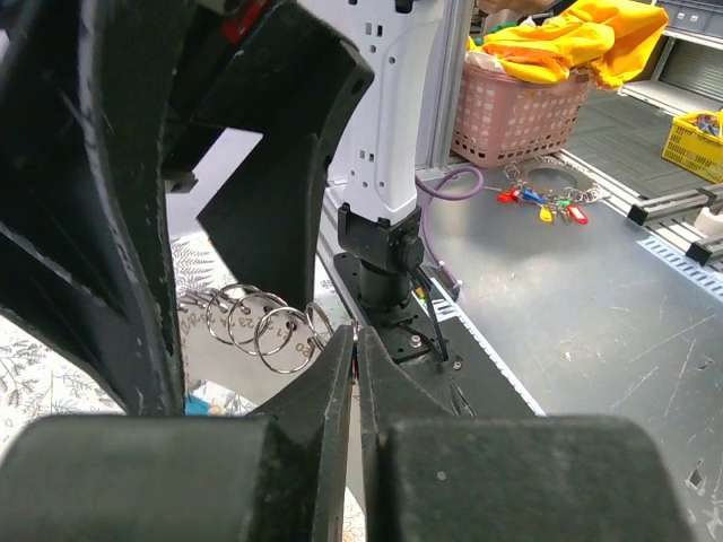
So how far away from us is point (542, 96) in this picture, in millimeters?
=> 765
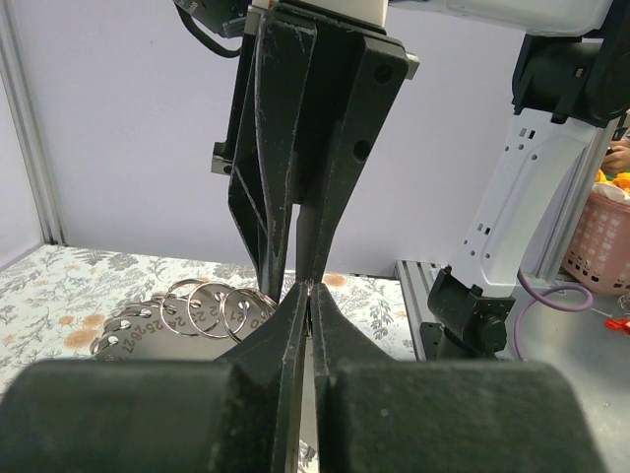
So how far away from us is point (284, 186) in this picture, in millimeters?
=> 163
